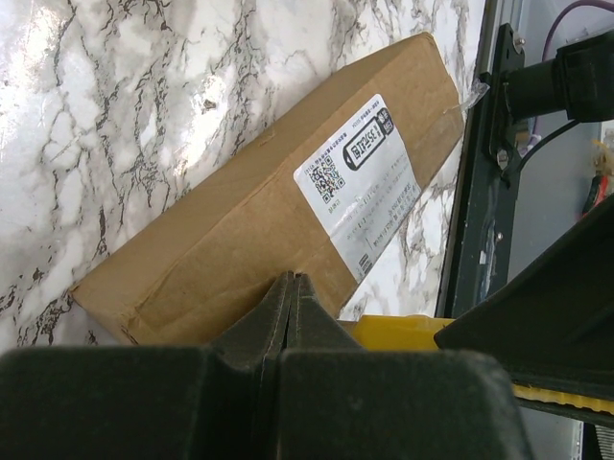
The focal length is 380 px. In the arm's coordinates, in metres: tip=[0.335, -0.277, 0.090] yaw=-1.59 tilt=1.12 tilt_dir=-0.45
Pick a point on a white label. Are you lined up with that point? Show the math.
White label: pixel (357, 182)
Spot straight below the gripper: (208, 277)
Error right in the image ≈ 0.037 m
Error up in the image ≈ 0.045 m
Image right, in the arm's axes = (cos(yaw), sin(yaw)) = (cos(-1.59), sin(-1.59)) = (-0.019, -1.000)
Image up, in the arm's axes = (-sin(yaw), cos(yaw)) = (1.000, -0.019)
Move = error right · image right + error up · image up = 0.037 · (-0.019, -1.000) + 0.045 · (1.000, -0.019) = (0.044, -0.038) m
Goal = tip + move = (0.335, -0.277) + (0.044, -0.038) = (0.379, -0.315) m
Distance to move = √(0.044² + (-0.038)²) = 0.058 m
Lined up (within 0.02 m)? 0.058 ≥ 0.02, so no
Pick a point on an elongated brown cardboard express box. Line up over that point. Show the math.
Elongated brown cardboard express box: pixel (259, 220)
Spot straight below the gripper: (208, 277)
Error right in the image ≈ -0.016 m (measured in the arm's xy plane; from this camera angle, the point appears right of the landing spot)
Error up in the image ≈ 0.023 m
Image right, in the arm's axes = (cos(yaw), sin(yaw)) = (cos(-1.59), sin(-1.59)) = (-0.019, -1.000)
Image up, in the arm's axes = (-sin(yaw), cos(yaw)) = (1.000, -0.019)
Move = error right · image right + error up · image up = -0.016 · (-0.019, -1.000) + 0.023 · (1.000, -0.019) = (0.023, 0.016) m
Goal = tip + move = (0.335, -0.277) + (0.023, 0.016) = (0.358, -0.261) m
Distance to move = √(0.023² + 0.016²) = 0.028 m
Lined up already (within 0.02 m)? 0.028 ≥ 0.02, so no
